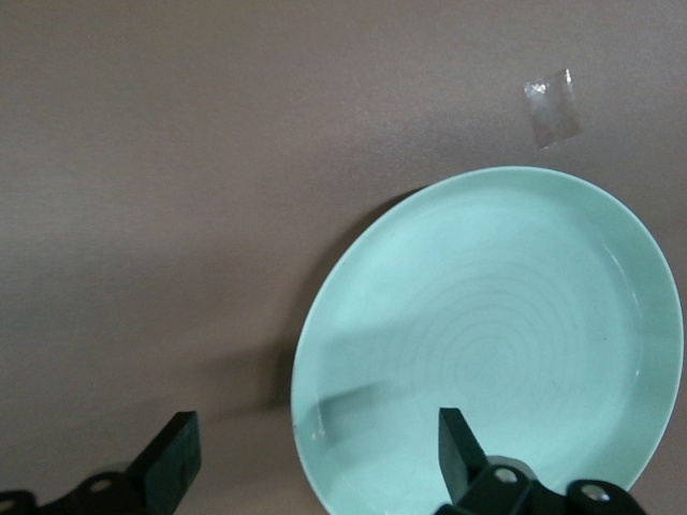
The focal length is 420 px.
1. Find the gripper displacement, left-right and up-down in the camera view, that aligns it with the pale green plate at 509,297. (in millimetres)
Right by 85 millimetres; up by 43 millimetres.
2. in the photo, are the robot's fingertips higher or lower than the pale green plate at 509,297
Lower.
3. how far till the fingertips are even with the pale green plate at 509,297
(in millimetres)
Approx. 30 millimetres.
